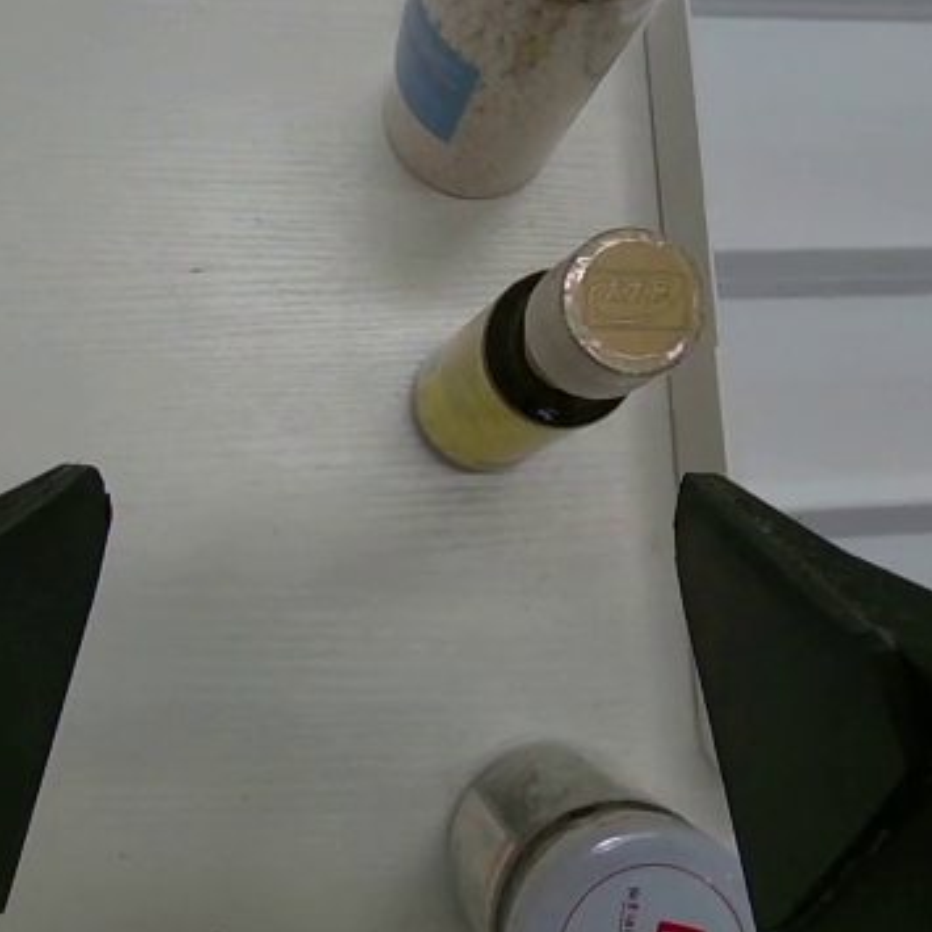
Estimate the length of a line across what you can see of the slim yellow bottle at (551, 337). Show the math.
Real size ~ 3.4 cm
Endpoints: (520, 282), (598, 419)
Apparent size = sqrt((598 - 520)**2 + (419 - 282)**2) = 158 px
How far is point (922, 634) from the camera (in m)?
0.086
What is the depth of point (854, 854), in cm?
8.9
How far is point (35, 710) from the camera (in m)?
0.126
